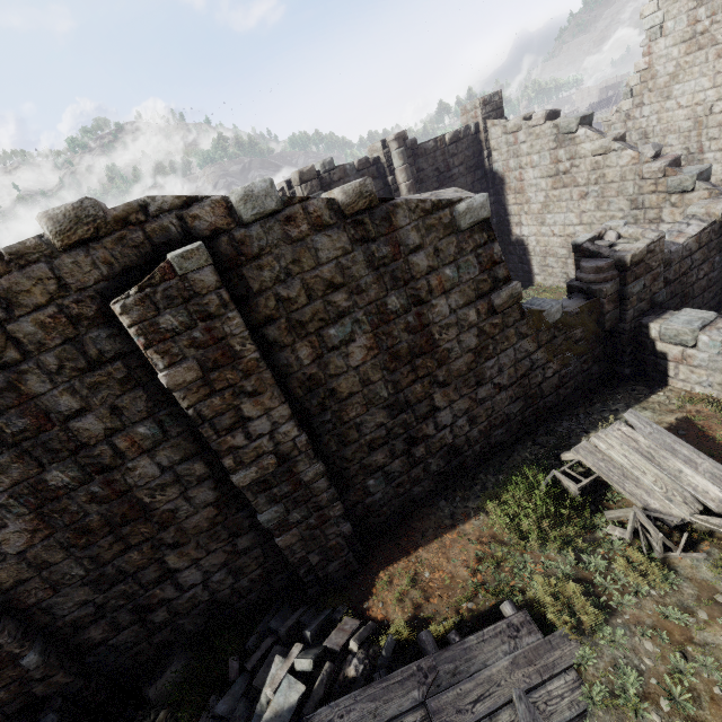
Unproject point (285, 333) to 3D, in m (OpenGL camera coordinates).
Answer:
(-1.21, 0.44, -5.80)

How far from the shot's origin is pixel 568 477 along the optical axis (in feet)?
24.2

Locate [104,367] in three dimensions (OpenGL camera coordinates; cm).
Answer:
(-350, -8, -492)

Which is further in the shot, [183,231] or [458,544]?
[458,544]

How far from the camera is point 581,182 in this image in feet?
43.9

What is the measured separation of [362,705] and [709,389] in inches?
369

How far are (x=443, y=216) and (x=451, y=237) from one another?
41cm

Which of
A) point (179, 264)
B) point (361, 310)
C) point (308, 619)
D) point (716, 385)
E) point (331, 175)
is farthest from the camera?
point (331, 175)

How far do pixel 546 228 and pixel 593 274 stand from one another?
829cm

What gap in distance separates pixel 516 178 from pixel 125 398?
17019 mm

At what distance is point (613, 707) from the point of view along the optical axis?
4.51 m

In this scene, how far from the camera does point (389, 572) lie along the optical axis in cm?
713

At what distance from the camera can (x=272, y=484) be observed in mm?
6094

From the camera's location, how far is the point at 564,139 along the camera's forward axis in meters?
13.2

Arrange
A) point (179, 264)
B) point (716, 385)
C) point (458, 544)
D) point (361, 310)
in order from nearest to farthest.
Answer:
1. point (179, 264)
2. point (361, 310)
3. point (458, 544)
4. point (716, 385)

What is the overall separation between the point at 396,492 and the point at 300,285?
4.92 metres

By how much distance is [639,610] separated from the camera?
526cm

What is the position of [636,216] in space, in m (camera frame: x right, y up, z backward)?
(9.40, 4.94, -12.30)

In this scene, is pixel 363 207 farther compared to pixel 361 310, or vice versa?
pixel 361 310

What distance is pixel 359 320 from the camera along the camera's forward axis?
6273 millimetres

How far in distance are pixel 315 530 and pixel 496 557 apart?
3359 millimetres

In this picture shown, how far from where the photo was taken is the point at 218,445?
5.50m

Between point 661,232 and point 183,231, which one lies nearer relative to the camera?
point 183,231
